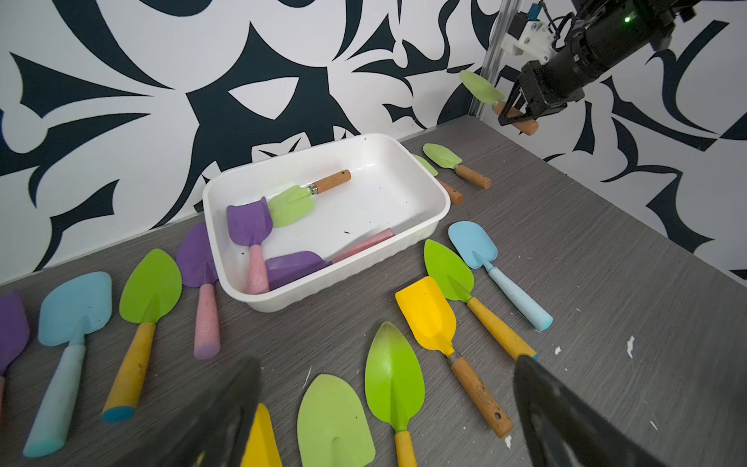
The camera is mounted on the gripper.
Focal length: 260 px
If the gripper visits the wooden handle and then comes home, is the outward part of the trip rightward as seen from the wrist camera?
no
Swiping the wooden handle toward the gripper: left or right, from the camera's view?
right
